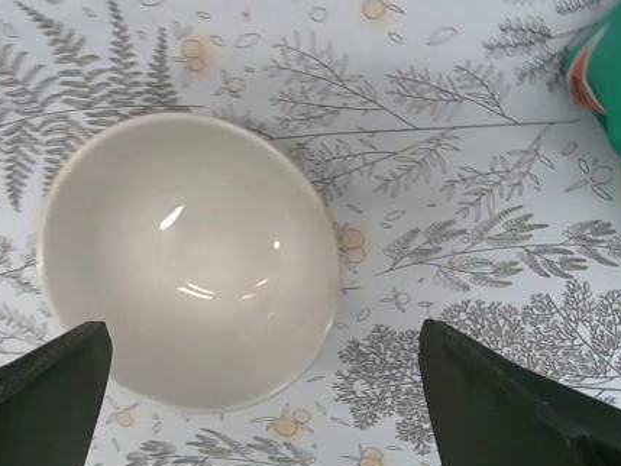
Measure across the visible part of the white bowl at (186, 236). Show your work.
Actual size: about 11.4 cm
Opposite edges: (85, 147), (300, 374)
Size in pixels = sqrt((300 - 85)^2 + (374 - 147)^2) = 313 px
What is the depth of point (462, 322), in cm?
26.2
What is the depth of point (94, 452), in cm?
32.1
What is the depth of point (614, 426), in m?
0.079
